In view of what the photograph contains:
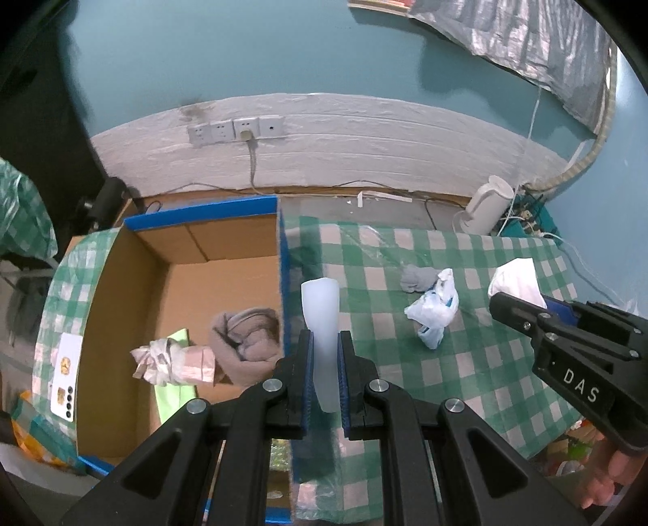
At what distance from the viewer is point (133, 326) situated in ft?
0.859

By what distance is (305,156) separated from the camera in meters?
0.809

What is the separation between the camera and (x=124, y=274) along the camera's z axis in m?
0.254

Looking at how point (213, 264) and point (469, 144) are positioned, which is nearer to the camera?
point (213, 264)

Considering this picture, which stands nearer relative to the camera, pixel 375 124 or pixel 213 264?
pixel 213 264

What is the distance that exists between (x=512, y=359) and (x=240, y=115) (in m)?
0.928

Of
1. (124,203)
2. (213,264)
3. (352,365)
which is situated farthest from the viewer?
(124,203)

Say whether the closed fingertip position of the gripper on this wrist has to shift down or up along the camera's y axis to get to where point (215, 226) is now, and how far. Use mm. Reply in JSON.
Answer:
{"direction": "up", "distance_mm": 93}

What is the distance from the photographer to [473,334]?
0.318m

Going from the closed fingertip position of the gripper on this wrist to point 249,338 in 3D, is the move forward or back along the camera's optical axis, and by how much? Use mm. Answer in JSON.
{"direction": "forward", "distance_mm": 70}

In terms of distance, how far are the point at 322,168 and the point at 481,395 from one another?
2.761 ft

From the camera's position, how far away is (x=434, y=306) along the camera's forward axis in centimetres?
29.8

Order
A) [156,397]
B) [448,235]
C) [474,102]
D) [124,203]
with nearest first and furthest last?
1. [156,397]
2. [448,235]
3. [474,102]
4. [124,203]

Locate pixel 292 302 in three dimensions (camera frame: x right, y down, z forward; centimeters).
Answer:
(-3.8, 3.7, 31.4)

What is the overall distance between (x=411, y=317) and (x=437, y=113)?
2.368ft

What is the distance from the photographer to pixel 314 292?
0.125 m

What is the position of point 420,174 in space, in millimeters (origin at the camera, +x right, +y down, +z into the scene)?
(384, -384, 865)

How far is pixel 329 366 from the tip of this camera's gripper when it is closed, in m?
0.018

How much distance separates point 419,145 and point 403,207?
0.269 m

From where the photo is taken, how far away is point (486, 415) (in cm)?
24.9

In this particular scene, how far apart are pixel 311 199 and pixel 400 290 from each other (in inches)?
27.06

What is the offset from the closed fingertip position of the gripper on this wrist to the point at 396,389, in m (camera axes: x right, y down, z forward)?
(0.025, 0.005, -0.056)

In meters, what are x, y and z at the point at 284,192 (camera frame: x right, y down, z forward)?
(-0.147, -0.319, 0.941)

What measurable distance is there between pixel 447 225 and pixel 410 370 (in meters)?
0.807

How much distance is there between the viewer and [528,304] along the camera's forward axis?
10.9 centimetres

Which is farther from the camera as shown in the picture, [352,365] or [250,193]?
[250,193]

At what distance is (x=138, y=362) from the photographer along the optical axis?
226 mm
